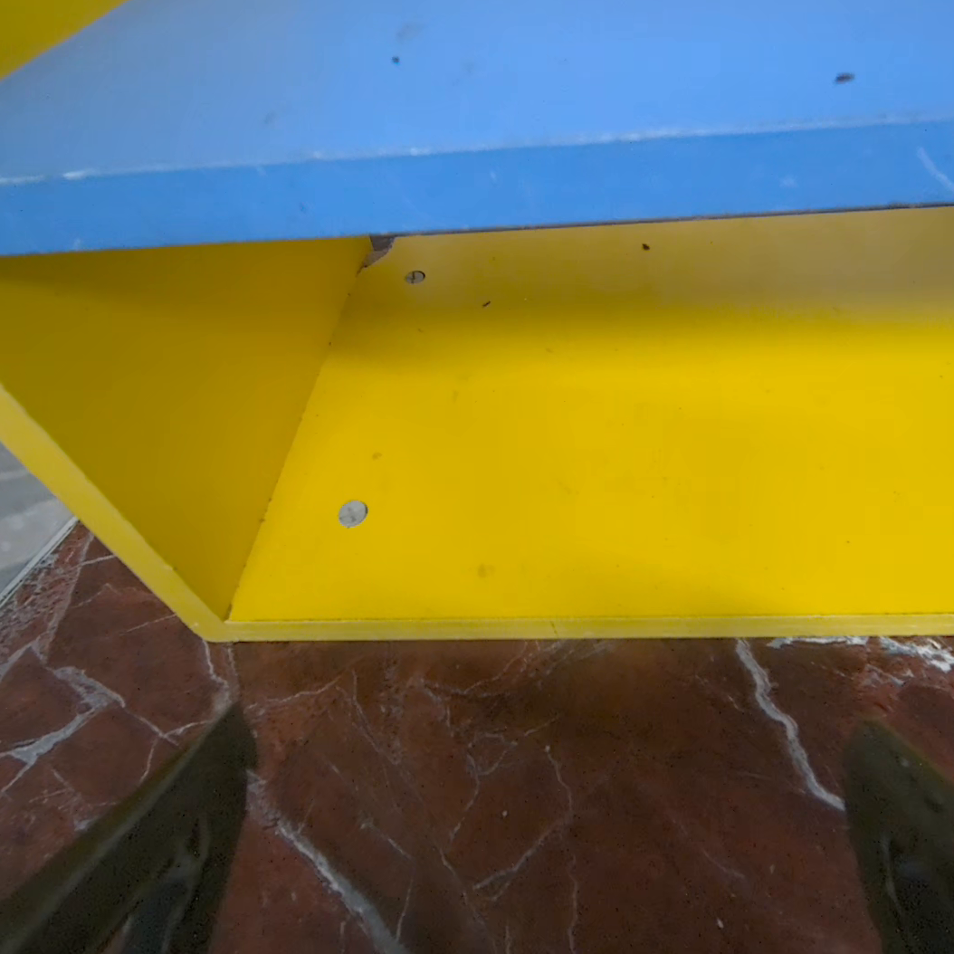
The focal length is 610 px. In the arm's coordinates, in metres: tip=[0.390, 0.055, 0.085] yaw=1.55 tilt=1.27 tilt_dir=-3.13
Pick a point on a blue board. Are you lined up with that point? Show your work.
Blue board: at (701, 40)
Where the gripper would land if lowered straight down: (561, 878)
Gap right in the picture ~ 0.033 m
Gap up in the picture ~ 0.083 m
Picture right, in the arm's axes = (cos(yaw), sin(yaw)) = (cos(1.55), sin(1.55)) = (0.021, 1.000)
Picture up, in the arm's axes = (-sin(yaw), cos(yaw)) = (-1.000, 0.021)
Move = gap right * picture right + gap up * picture up = 0.033 * (0.021, 1.000) + 0.083 * (-1.000, 0.021) = (-0.082, 0.035) m
Goal = tip + move = (0.390, 0.055) + (-0.082, 0.035) = (0.308, 0.090) m
Length of the move = sqrt((-0.082)**2 + 0.035**2) = 0.089 m
Lined up (within 0.02 m)? 0.089 >= 0.02, so no
